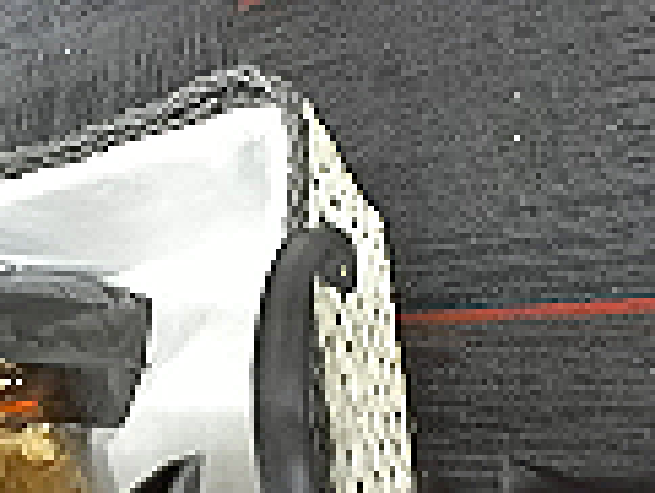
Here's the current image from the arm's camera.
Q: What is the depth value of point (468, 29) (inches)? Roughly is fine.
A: The z-distance from the camera to point (468, 29) is 15 inches.
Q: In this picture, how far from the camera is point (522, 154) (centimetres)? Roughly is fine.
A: Point (522, 154) appears at a camera distance of 33 centimetres.
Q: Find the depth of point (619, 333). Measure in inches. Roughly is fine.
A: In camera coordinates, point (619, 333) has a depth of 11 inches.
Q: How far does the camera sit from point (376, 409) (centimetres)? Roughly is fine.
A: In camera coordinates, point (376, 409) has a depth of 24 centimetres.
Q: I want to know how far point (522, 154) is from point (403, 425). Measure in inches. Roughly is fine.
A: The straight-line distance between point (522, 154) and point (403, 425) is 8 inches.
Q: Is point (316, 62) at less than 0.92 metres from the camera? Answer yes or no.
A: yes
